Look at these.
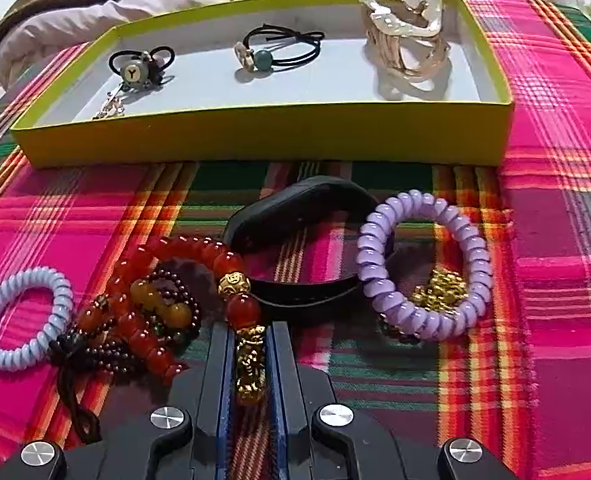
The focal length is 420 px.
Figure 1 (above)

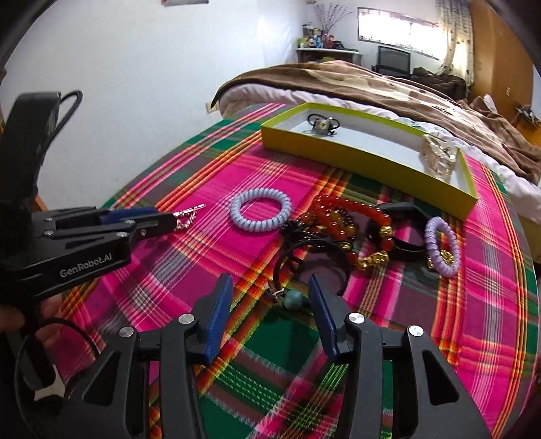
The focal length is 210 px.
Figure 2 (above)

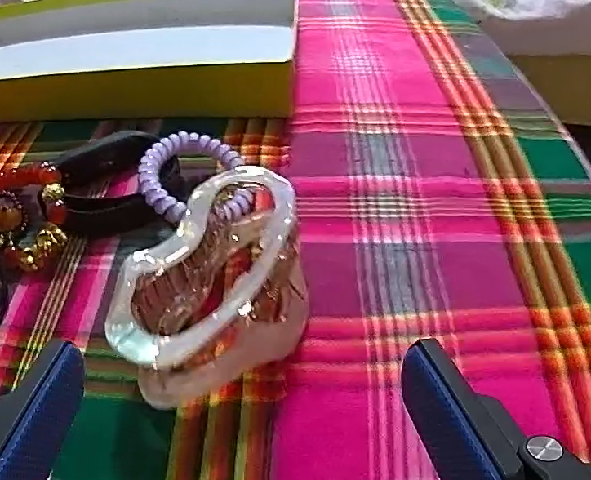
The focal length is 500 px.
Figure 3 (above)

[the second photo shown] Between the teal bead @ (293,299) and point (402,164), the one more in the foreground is the teal bead @ (293,299).
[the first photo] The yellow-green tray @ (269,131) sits 181 millimeters from the camera.
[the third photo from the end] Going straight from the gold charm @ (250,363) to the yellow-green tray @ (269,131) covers 106 millimeters.
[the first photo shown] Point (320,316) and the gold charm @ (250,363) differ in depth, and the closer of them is the gold charm @ (250,363).
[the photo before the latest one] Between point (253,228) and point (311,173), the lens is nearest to point (253,228).
